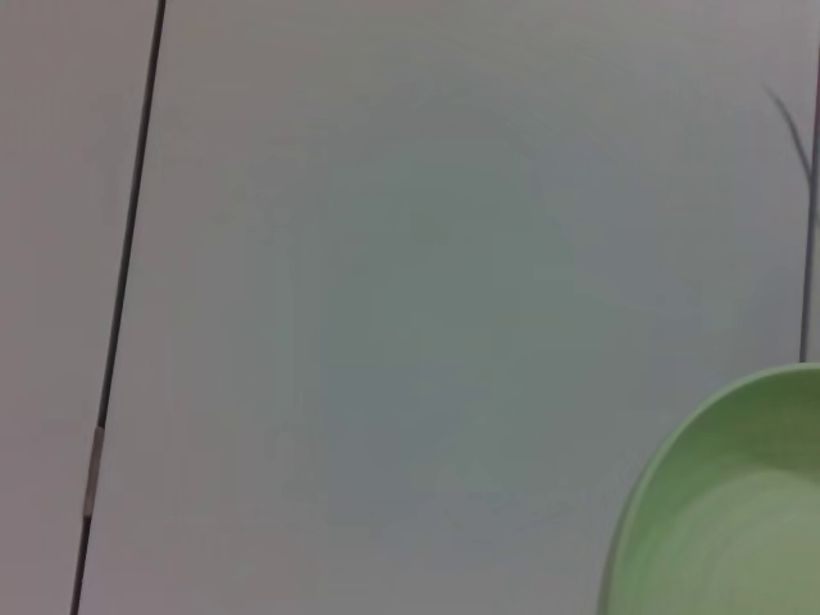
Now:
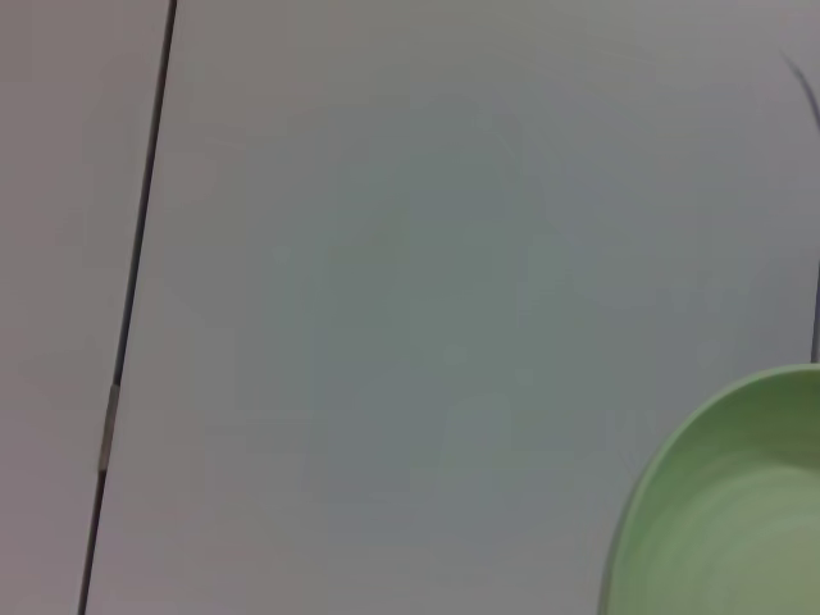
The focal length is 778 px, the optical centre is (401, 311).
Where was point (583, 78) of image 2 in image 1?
[570, 110]
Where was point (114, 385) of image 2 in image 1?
[99, 427]
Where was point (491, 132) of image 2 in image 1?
[480, 164]
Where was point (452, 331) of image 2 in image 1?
[445, 364]
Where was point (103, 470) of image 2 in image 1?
[87, 516]
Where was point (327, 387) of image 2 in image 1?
[318, 424]
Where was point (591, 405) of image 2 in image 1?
[584, 436]
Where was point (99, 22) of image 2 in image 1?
[82, 55]
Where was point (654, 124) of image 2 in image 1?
[640, 155]
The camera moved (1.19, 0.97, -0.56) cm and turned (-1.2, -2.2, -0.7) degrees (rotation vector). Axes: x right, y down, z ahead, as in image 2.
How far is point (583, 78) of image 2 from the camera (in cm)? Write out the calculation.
Same point in image 1: (570, 110)
Lens distortion: small
Without the rotation = (570, 110) rotated by (1.2, 2.2, 0.7) degrees = (605, 93)
Disparity in x = 605 − 583 = 22 px
Pixels from centre = 605 − 401 = 204 px
Depth = (focal length × move right − pixels from centre × move ahead) / disparity = (778 × 1.19 − 204 × (-0.56)) / 22 = (925.82 − (-114.24)) / 22 = 1040.06 / 22 = 47.3 cm
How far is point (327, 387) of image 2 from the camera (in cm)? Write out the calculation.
Same point in image 1: (318, 424)
Lens distortion: small
Without the rotation = (318, 424) rotated by (1.2, 2.2, 0.7) degrees = (347, 406)
Disparity in x = 347 − 327 = 20 px
Pixels from centre = 347 − 401 = -54 px
Depth = (focal length × move right − pixels from centre × move ahead) / disparity = (778 × 1.19 − (-54) × (-0.56)) / 20 = (925.82 − 30.24) / 20 = 895.58 / 20 = 44.8 cm
